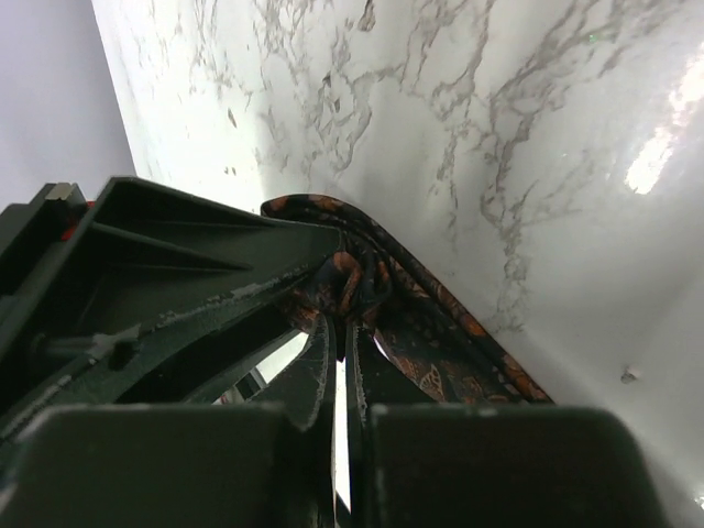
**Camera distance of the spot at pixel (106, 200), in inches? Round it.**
5

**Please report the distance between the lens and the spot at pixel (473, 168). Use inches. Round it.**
4

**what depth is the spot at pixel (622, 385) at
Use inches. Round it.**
4

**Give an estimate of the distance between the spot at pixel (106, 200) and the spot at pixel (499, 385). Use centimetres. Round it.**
13

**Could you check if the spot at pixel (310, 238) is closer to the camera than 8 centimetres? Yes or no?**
No

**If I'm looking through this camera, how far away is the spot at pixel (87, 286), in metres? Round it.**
0.13

